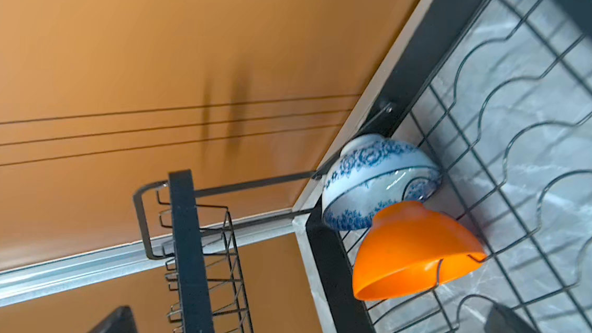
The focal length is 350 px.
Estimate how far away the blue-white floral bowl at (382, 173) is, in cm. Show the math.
Actual size ≈ 9.5 cm
Edges: (322, 202), (422, 152)
Size in the image = √((422 − 322)² + (202 − 152)²) = 112 px
Depth = focal length × actual size ÷ size in the image = 350 × 9.5 ÷ 112 = 29.7 cm
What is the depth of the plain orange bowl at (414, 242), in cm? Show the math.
Actual size ≈ 9.1 cm
Edges: (354, 265), (465, 228)
Size in the image = √((465 − 354)² + (265 − 228)²) = 117 px
Depth = focal length × actual size ÷ size in the image = 350 × 9.1 ÷ 117 = 27.2 cm
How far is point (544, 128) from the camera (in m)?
0.235
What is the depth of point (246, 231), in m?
0.773
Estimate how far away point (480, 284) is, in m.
0.289
